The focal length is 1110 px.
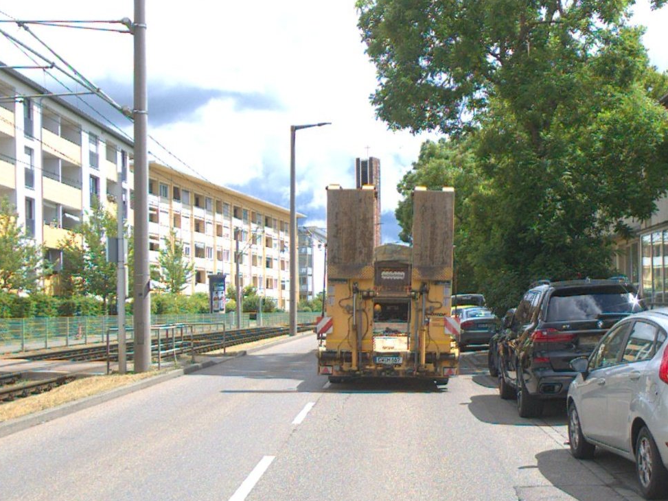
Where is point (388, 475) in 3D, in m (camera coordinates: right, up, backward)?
(0.49, -1.95, -9.97)

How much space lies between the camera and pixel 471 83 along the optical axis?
29313 mm

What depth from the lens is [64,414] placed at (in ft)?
49.1

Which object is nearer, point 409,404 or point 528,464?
point 528,464

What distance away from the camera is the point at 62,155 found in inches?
2783

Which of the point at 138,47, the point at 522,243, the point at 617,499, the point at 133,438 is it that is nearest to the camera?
the point at 617,499

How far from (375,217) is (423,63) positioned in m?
9.02

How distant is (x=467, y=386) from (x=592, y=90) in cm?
1337

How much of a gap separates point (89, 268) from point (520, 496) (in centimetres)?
6445

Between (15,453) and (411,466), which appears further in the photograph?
(15,453)

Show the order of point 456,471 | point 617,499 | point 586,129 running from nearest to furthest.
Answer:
point 617,499 → point 456,471 → point 586,129

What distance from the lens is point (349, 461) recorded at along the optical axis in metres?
10.9

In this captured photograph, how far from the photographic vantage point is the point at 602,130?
92.2ft

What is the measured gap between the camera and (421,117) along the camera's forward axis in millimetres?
31043

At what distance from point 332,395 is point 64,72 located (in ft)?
30.3

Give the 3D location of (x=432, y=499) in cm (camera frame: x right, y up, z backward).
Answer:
(78, -188, -868)

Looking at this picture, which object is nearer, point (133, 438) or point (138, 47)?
point (133, 438)

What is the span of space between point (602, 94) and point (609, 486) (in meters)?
22.0

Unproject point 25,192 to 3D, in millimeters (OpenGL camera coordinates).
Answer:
(-17228, 3067, -63513)

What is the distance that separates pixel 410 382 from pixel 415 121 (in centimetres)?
1113

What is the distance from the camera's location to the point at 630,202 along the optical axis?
1110 inches

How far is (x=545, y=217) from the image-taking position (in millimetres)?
27598

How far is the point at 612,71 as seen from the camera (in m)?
25.6
